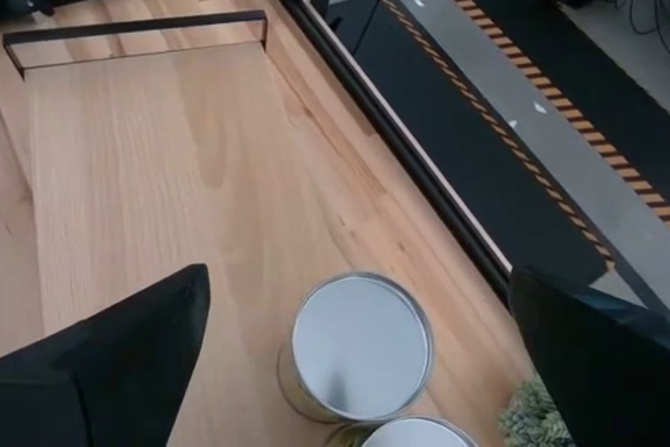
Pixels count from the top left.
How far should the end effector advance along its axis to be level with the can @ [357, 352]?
Still 7.2 cm.
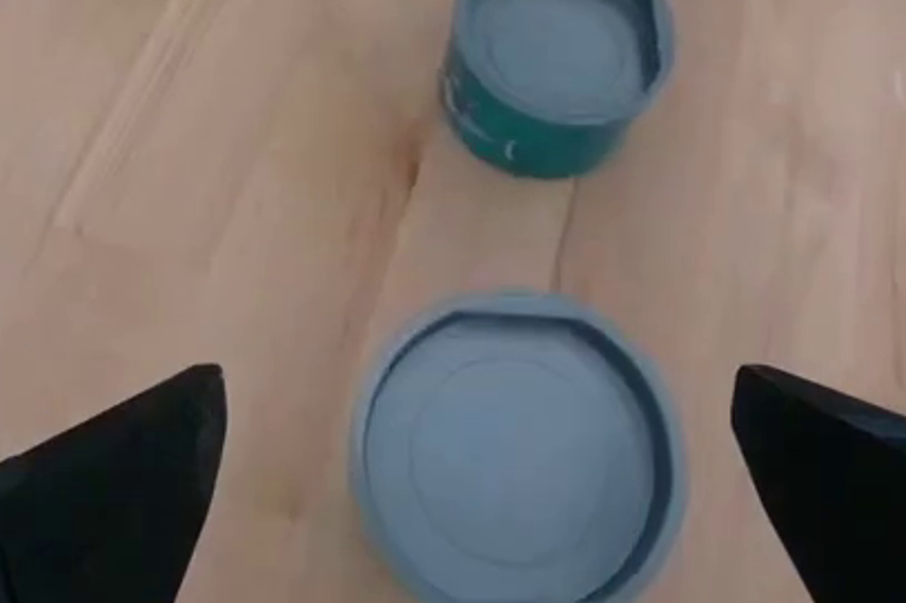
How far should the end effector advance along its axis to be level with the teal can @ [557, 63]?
Still 11.6 cm.
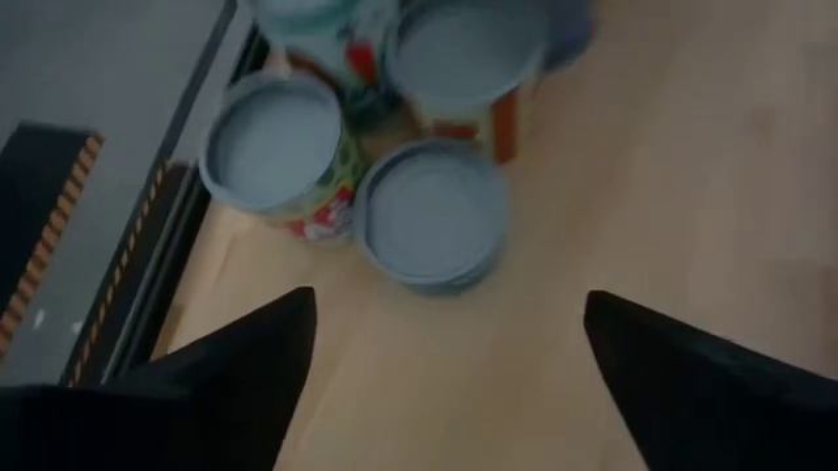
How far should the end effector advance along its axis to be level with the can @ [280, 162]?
Still 7.2 cm.
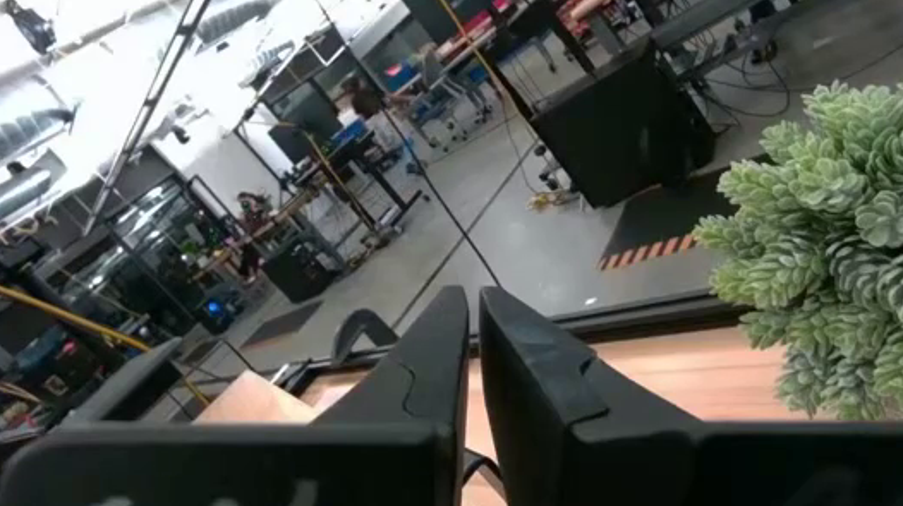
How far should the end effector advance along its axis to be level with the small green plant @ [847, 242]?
Still 8.7 cm.
